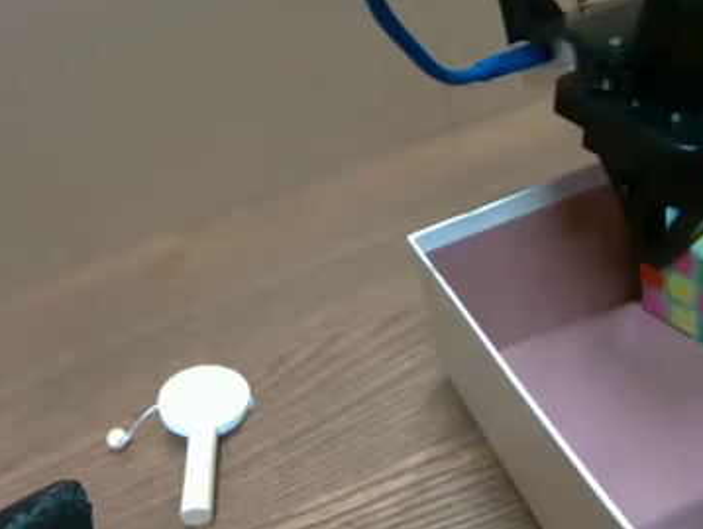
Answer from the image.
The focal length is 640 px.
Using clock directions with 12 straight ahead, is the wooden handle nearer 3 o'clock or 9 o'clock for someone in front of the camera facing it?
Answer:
3 o'clock
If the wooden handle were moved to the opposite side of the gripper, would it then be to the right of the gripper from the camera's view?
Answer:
yes
